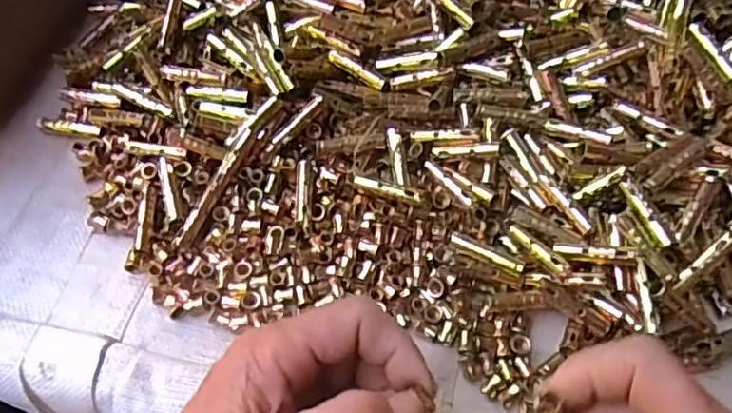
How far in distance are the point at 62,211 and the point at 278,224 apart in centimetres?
12.9

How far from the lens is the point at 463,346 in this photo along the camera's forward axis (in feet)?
0.996

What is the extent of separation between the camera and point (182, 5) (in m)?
0.401

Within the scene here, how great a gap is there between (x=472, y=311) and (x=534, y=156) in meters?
0.094

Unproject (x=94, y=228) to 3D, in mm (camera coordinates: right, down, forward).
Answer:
(-154, 13, 340)

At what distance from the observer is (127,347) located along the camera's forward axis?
306mm

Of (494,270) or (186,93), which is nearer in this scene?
(494,270)

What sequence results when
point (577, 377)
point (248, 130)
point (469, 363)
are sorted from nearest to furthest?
point (577, 377) < point (469, 363) < point (248, 130)

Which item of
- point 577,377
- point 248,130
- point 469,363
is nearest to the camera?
point 577,377

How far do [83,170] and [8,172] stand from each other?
0.051m

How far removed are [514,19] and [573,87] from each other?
0.196ft

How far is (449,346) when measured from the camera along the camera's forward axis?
0.306 metres

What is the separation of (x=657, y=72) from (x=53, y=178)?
355 millimetres

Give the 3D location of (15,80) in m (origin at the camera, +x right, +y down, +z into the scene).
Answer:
(-0.232, -0.084, 0.398)

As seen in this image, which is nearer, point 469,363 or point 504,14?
point 469,363

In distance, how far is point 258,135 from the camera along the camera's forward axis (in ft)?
1.144

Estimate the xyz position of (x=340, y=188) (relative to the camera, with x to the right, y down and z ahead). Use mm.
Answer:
(-15, -10, 345)

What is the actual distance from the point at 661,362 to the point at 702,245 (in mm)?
133

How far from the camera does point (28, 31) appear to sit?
1.297ft

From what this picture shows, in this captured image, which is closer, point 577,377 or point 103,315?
point 577,377

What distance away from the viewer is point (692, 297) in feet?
1.003

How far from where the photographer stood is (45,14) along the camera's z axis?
1.329 feet

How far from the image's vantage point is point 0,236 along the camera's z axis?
0.342 meters
